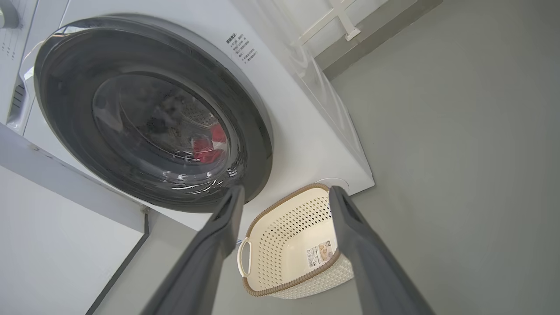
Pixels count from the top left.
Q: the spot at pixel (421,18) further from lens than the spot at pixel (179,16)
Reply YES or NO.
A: YES.
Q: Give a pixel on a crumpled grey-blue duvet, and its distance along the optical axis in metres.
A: Crumpled grey-blue duvet not visible.
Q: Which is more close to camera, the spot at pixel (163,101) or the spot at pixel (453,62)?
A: The spot at pixel (163,101).
